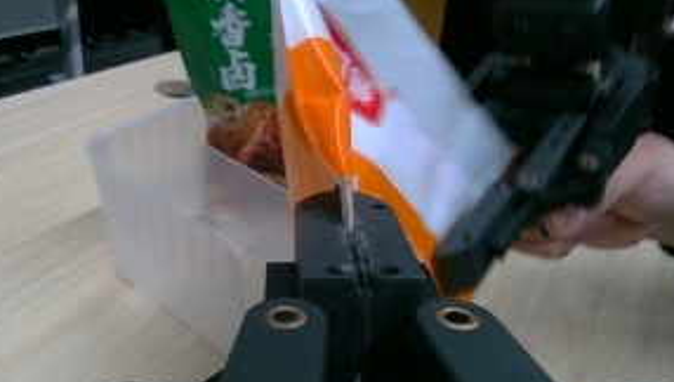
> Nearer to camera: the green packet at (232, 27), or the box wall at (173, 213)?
box wall
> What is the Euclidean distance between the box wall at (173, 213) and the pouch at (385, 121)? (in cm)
11.9
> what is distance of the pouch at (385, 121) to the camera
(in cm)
16.9
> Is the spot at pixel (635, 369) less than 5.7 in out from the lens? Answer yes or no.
no
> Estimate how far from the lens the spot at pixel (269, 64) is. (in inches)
11.8
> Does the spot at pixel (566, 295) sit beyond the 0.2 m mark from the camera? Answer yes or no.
yes
